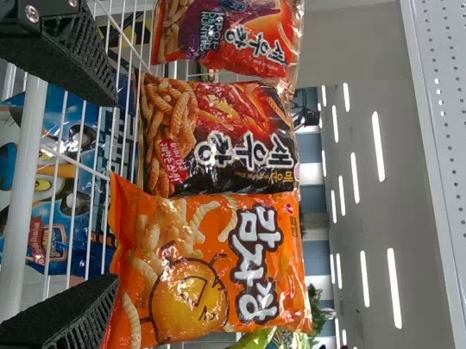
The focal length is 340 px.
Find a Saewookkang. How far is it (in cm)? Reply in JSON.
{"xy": [232, 31], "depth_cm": 43.9}
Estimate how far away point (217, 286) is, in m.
0.325
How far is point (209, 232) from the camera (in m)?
0.332
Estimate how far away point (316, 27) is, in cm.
187.3
